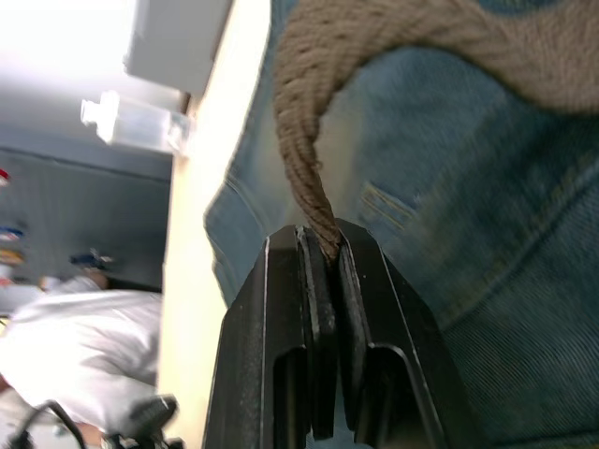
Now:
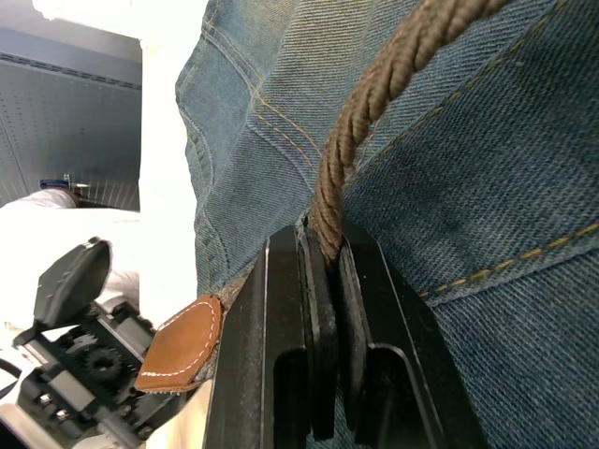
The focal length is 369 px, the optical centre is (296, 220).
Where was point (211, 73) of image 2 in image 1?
[233, 211]
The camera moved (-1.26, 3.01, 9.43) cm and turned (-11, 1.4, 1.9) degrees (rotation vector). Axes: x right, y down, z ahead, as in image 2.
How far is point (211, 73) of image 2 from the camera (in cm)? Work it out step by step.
Same point in image 1: (233, 211)
Lens distortion: small
Without the rotation = (233, 211) rotated by (11, -1.4, -1.9) degrees = (221, 141)
Parallax in y = 141 - 73 = 68 px
Pixels from centre = 141 - 220 = -79 px
Depth = (focal length * move down - pixels from centre * move ahead) / parallax = (369 * 3.01 - (-79) * 9.43) / 68 = (1110.69 - (-744.97)) / 68 = 1855.66 / 68 = 27.3 cm
